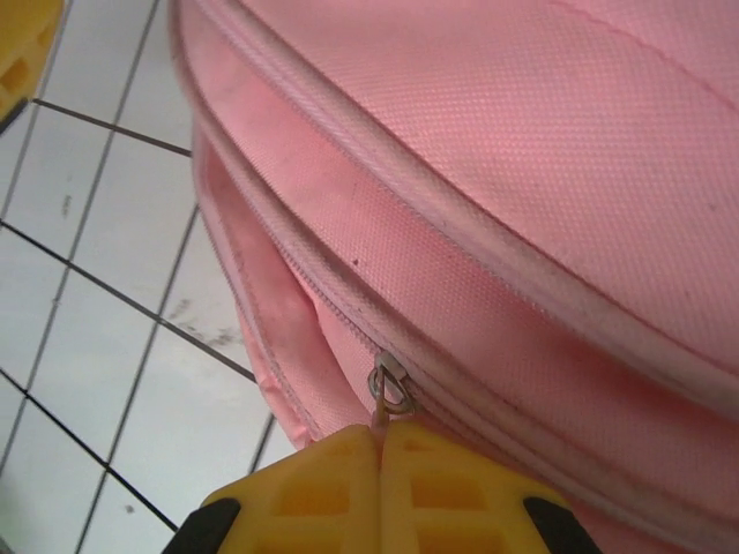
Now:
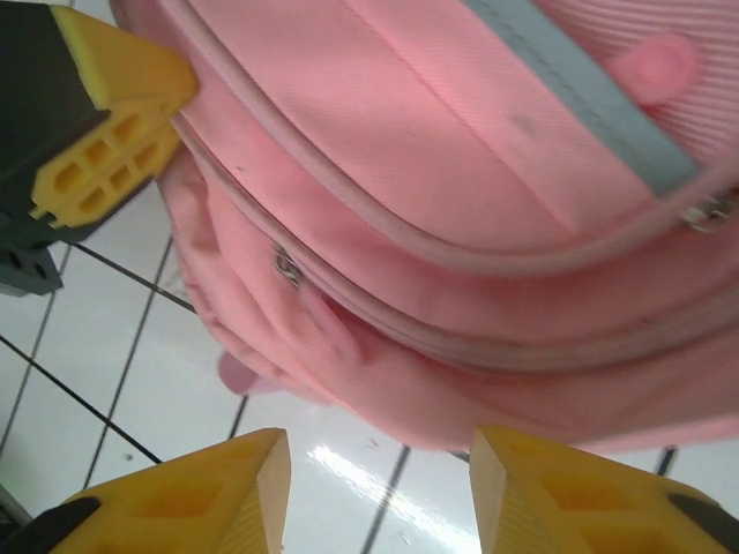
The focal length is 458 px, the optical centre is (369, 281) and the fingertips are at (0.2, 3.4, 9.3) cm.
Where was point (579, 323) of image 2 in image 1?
out of view
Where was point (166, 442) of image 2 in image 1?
[170, 490]
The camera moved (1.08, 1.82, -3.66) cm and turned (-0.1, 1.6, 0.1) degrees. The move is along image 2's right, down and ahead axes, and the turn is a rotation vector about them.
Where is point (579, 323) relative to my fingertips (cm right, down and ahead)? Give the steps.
Same point in image 1: out of view, so can't triangulate
Depth by eye ≈ 11.3 cm
Right of the camera = (x − centre x) × depth ÷ focal length = (579 − 369) × 11.3 ÷ 458 = 5.2 cm
Down from the camera = (y − centre y) × depth ÷ focal length = (323 − 281) × 11.3 ÷ 458 = 1.0 cm
From the fingertips = (right, down, depth) − fingertips = (5.2, 1.0, 11.3) − (0.2, 3.4, 9.3) = (5.0, -2.4, 2.0) cm
Would closing now pinch that exact spot? no
